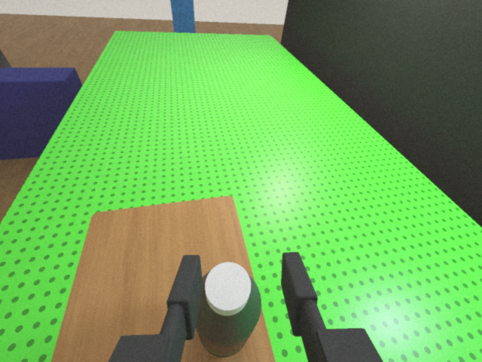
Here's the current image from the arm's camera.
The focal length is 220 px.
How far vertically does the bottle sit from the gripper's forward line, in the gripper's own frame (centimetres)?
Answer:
down: 3.4 centimetres
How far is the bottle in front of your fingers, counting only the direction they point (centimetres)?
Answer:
about 1.0 centimetres
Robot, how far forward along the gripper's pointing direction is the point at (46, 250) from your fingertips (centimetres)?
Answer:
about 13.7 centimetres
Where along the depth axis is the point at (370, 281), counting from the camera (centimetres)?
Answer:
about 27.2 centimetres
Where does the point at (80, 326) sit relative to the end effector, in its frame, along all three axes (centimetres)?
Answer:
left: 15.9 centimetres, down: 12.6 centimetres, forward: 6.9 centimetres
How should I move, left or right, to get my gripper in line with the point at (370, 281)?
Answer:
right
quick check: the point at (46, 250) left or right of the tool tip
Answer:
left
